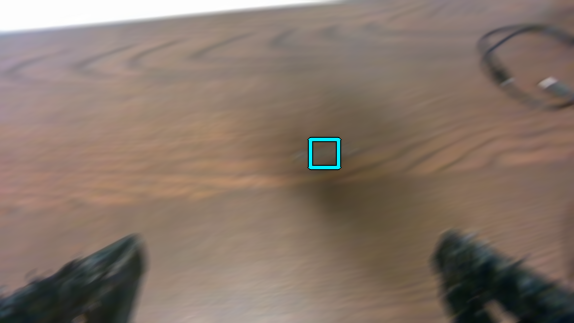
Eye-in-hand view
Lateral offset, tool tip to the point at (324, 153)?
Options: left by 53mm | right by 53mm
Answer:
right by 53mm
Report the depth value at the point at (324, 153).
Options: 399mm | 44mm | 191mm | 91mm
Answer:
399mm
